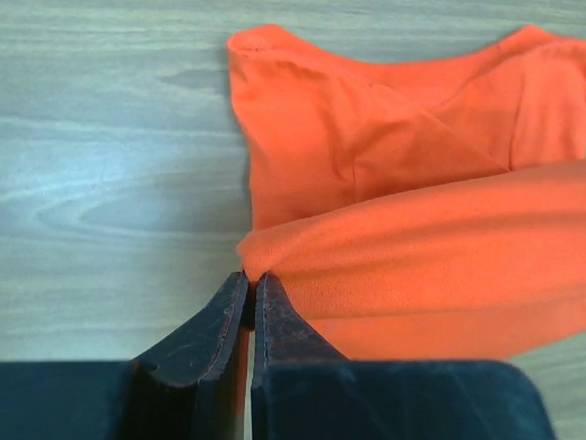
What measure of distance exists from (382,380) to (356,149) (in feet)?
0.77

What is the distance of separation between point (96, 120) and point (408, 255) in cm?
18.1

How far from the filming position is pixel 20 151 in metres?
0.23

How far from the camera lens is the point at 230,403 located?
8.6 cm

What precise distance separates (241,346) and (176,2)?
0.682 ft

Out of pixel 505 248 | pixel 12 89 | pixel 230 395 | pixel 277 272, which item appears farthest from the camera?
pixel 12 89

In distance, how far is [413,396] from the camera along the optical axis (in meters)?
0.03

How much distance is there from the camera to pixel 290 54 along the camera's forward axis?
0.792 ft

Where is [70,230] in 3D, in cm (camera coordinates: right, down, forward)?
(-12.4, 0.6, 23.9)

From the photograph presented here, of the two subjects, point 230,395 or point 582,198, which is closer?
point 230,395

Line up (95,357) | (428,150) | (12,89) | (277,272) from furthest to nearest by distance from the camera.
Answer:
(428,150), (95,357), (12,89), (277,272)

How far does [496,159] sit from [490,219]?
123 millimetres

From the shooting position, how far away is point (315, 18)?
261 mm

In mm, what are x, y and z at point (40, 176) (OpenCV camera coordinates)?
(-137, -24, 233)

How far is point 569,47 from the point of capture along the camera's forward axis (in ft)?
0.92

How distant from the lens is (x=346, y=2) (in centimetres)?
26.4

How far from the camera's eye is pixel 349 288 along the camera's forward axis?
15.3cm

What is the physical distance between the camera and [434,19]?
0.28 m

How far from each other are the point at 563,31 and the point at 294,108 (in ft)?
0.63

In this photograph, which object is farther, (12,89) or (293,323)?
(12,89)

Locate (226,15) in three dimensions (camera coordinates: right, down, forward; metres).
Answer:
(-0.038, -0.115, 0.249)

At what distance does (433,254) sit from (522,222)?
0.144ft

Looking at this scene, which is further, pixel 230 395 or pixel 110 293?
pixel 110 293
